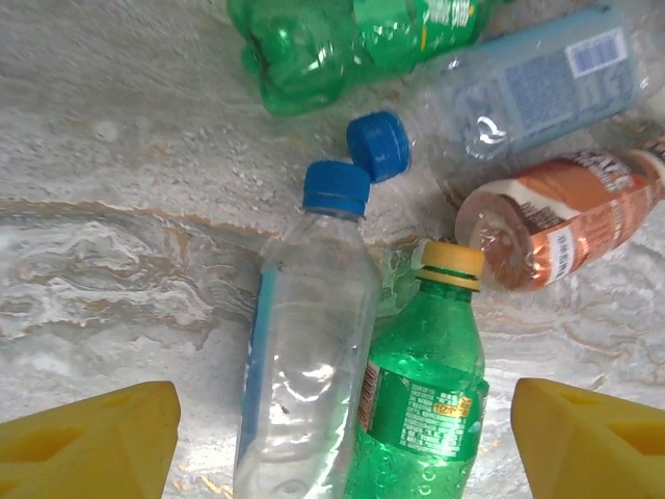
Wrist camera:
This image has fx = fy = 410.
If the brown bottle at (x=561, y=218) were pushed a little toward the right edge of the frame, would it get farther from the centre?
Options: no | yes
yes
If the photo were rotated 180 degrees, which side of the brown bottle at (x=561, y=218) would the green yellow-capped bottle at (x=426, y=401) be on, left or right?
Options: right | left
right
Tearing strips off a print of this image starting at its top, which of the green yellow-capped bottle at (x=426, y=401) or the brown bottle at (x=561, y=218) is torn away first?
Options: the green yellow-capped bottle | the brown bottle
the brown bottle
